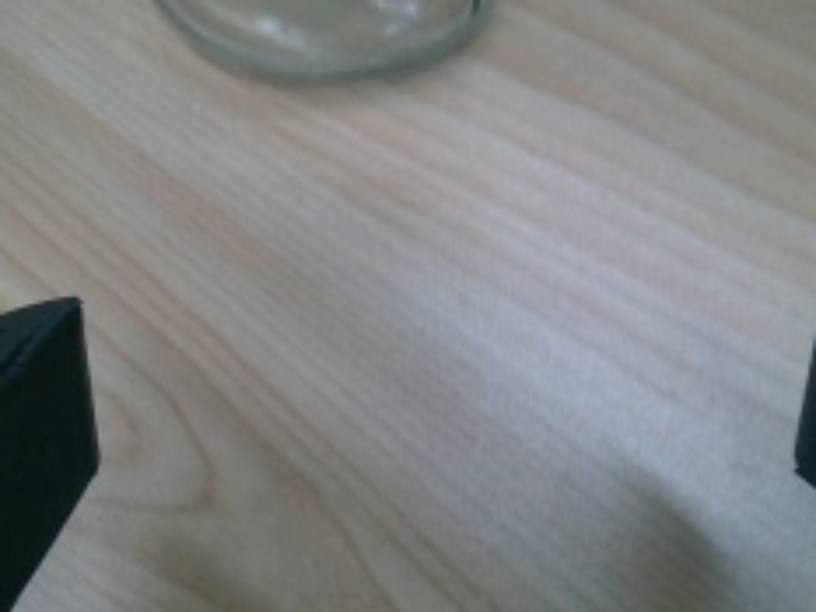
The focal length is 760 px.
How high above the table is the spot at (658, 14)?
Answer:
Relative to the table, the height of the spot at (658, 14) is 0.000 m.
